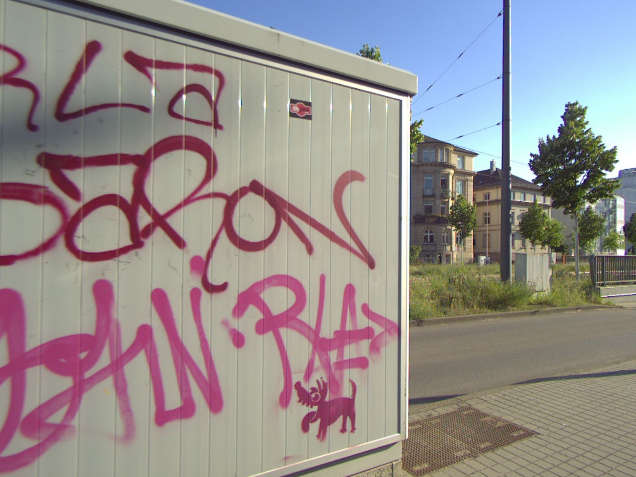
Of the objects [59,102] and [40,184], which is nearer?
[40,184]

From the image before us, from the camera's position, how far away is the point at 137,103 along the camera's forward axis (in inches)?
51.0

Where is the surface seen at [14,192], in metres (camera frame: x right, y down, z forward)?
(-0.76, -0.11, 1.02)

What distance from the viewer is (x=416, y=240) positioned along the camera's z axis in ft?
180

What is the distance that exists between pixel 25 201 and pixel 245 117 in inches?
26.4

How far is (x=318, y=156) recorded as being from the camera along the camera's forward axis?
1591 mm

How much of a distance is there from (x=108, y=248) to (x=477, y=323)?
26.2 feet

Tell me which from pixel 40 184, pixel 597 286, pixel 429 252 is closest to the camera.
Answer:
pixel 40 184

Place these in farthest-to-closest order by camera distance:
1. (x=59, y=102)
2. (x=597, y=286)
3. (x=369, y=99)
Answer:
(x=597, y=286)
(x=369, y=99)
(x=59, y=102)

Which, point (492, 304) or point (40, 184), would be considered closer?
point (40, 184)

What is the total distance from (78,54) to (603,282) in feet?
50.4

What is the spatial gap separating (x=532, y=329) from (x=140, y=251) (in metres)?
8.10

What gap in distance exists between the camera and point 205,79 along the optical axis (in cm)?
145

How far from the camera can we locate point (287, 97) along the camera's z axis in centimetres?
159

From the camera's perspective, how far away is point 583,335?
23.5 ft

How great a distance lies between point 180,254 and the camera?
1413mm

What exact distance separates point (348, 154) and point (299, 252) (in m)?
0.48

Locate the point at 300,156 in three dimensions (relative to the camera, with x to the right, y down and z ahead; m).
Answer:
(-0.06, -0.30, 1.51)

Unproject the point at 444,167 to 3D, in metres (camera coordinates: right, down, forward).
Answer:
(17.74, -9.60, 55.73)

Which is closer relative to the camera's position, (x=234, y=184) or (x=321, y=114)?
(x=234, y=184)

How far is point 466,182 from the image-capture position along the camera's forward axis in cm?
6072

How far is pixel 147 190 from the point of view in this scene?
52.3 inches

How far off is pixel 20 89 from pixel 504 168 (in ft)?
46.8
